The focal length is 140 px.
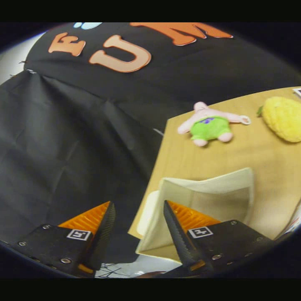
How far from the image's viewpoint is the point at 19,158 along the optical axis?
44.5cm

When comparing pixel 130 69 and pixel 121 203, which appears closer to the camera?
pixel 130 69

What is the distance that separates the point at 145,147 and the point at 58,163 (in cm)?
61.6

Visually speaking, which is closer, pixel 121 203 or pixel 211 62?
pixel 211 62

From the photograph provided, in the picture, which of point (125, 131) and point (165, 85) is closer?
point (165, 85)

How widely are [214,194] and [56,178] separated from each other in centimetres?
72.9

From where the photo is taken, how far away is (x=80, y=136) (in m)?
0.712

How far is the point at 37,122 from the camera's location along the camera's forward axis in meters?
0.532

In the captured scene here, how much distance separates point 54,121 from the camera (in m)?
0.596

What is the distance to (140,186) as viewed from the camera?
101.1cm

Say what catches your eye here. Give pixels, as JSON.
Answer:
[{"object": "wooden table", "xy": [267, 167]}]

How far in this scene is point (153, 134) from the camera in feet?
3.436

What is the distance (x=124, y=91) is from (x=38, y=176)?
724 mm

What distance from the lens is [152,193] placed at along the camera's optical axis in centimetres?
51.1

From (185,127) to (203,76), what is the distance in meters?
0.332

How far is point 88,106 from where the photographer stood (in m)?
0.734

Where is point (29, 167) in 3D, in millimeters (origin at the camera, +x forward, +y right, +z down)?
(487, -605, 89)

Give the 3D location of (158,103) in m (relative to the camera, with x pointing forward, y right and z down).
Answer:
(0.771, 0.050, -0.317)
